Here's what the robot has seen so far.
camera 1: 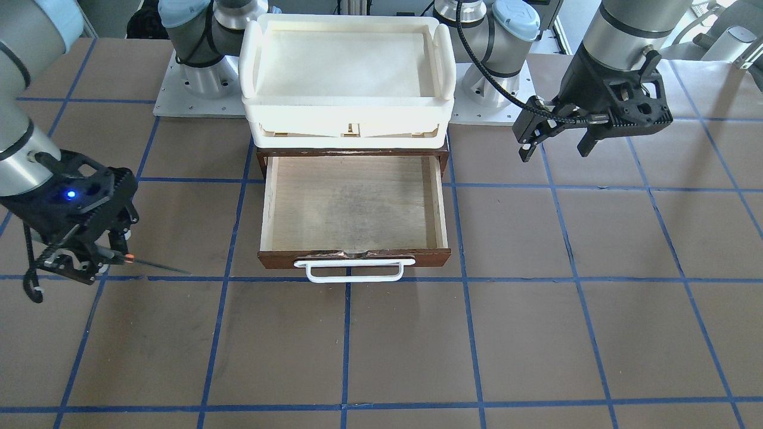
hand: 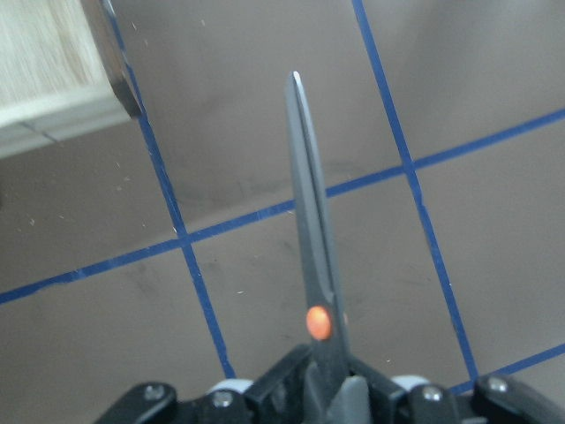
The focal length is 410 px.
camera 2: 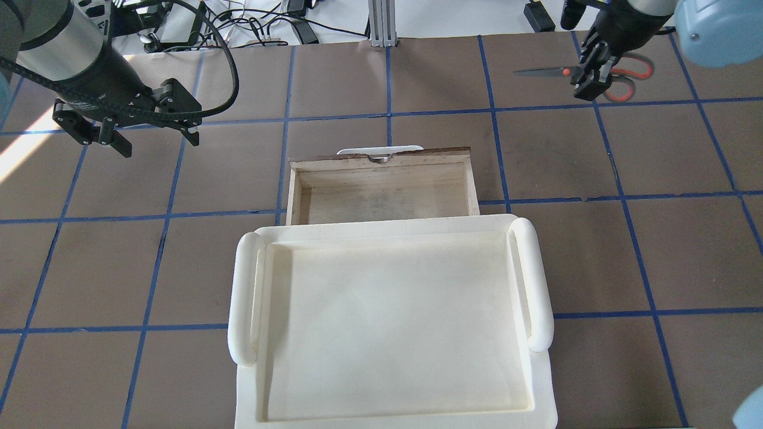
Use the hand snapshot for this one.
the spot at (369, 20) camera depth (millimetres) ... 412
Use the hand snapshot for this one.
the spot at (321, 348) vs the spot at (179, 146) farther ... spot at (179, 146)
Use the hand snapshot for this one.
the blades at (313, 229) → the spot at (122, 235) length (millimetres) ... 308
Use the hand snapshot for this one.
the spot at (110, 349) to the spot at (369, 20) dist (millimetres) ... 414
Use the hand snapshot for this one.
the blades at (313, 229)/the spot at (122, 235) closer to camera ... blades at (313, 229)
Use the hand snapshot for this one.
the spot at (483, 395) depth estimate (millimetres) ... 106
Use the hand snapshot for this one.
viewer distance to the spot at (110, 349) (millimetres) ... 399
